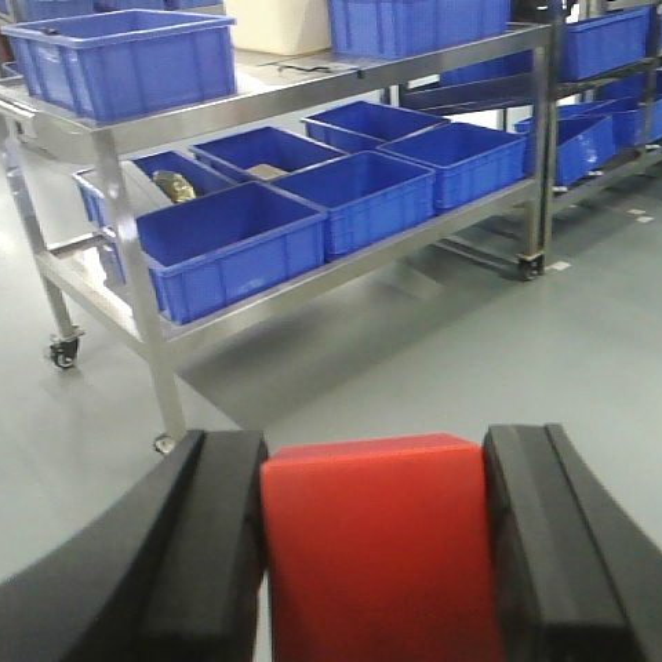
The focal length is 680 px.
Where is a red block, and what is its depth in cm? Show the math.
Position in the image: (381, 568)
Edge pixels: (269, 562), (489, 546)
Apparent size = √((489 - 269)² + (562 - 546)²) = 221 px
True size ≈ 3.1 cm
Distance from the camera = focal length × true size / apparent size = 680 × 3.1 / 221 = 9.5 cm
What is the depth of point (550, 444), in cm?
9.9
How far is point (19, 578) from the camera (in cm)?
7.1
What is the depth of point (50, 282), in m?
2.000
